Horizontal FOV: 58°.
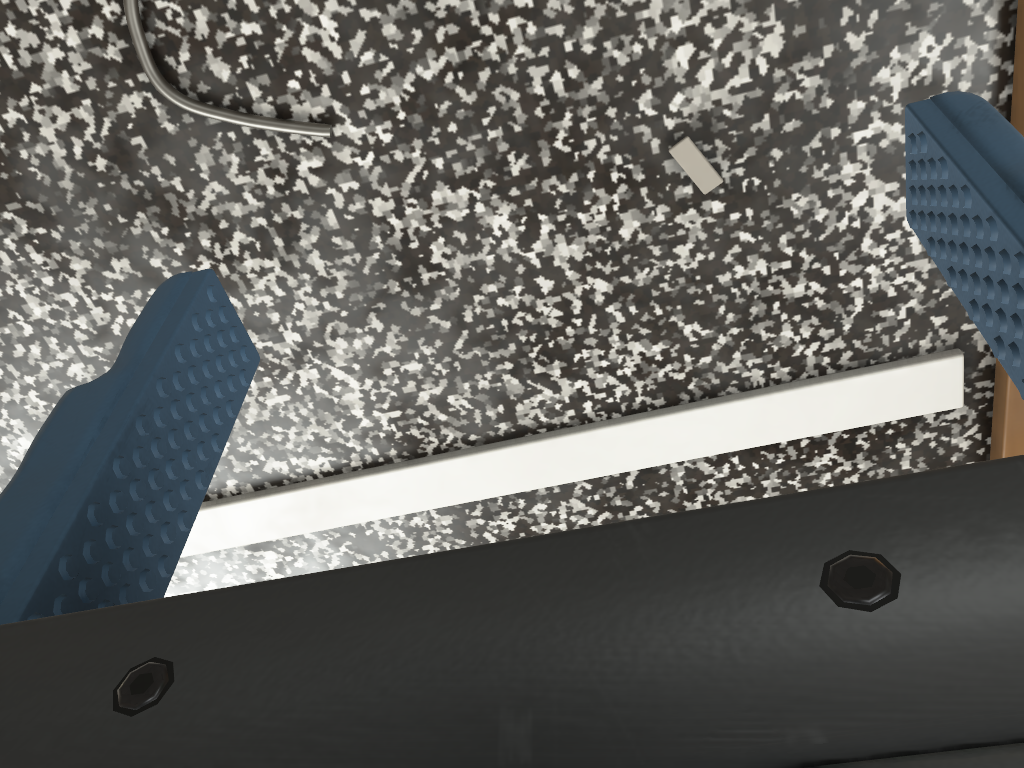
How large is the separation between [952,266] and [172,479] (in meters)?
0.113

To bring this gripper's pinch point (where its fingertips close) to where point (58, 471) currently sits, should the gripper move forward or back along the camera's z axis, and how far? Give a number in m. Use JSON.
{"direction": "back", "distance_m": 0.035}

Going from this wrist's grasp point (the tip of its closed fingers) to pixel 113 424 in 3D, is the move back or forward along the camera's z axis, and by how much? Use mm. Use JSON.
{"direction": "back", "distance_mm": 28}

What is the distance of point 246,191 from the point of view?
0.452 m

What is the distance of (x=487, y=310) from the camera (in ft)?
1.610

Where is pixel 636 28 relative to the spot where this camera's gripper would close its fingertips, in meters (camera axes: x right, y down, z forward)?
(0.048, -0.131, 0.249)

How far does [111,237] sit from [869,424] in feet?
1.378

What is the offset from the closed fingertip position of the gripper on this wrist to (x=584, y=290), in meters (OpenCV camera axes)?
(0.032, -0.026, 0.331)

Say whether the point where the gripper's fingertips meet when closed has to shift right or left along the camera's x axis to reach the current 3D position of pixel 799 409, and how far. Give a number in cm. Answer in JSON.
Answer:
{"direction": "right", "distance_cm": 15.5}

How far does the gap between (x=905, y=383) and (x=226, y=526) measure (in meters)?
0.414

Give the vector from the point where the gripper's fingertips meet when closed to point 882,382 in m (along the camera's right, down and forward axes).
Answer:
(0.196, 0.022, 0.352)

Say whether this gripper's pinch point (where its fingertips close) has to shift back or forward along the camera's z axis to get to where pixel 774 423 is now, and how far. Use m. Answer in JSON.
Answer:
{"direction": "forward", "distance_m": 0.372}

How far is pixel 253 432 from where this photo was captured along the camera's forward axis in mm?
547

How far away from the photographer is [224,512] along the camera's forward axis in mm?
578

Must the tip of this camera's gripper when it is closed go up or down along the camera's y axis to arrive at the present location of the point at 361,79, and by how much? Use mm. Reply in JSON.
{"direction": "up", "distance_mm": 114}

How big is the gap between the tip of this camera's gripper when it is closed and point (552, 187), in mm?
304

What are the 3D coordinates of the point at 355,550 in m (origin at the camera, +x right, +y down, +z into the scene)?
(-0.103, 0.110, 0.608)

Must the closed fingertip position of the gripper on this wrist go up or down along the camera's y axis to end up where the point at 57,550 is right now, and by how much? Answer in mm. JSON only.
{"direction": "down", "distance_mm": 42}

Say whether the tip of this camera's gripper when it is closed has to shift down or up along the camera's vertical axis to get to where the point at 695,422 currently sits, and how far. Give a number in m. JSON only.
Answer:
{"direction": "down", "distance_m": 0.045}

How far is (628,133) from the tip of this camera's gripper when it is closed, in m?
0.297
